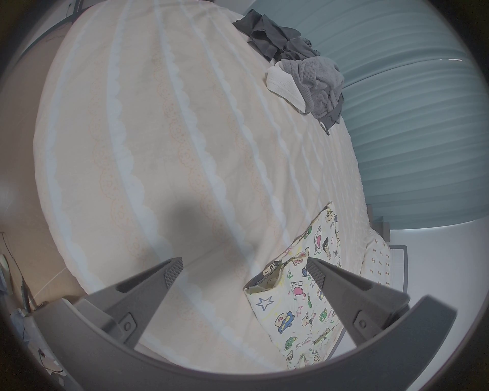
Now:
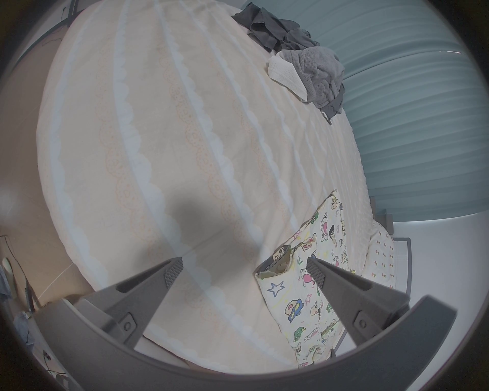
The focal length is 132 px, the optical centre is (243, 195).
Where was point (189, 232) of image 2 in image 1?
[181, 252]
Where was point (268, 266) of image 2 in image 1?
[258, 281]
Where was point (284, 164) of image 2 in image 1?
[278, 180]
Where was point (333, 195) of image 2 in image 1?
[328, 207]
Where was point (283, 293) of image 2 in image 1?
[272, 307]
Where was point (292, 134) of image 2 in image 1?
[288, 148]
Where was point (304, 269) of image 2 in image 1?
[295, 282]
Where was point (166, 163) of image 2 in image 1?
[158, 184]
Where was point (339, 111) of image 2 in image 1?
[338, 121]
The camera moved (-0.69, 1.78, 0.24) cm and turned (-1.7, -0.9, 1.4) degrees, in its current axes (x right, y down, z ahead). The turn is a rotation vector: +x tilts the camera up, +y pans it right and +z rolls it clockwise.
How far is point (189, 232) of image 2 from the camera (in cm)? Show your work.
In image 1: (181, 252)
Lens distortion: too large to triangulate
Estimated depth ≈ 11.2 cm
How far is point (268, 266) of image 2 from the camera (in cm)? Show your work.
In image 1: (258, 281)
Lens distortion: too large to triangulate
Estimated depth ≈ 15.7 cm
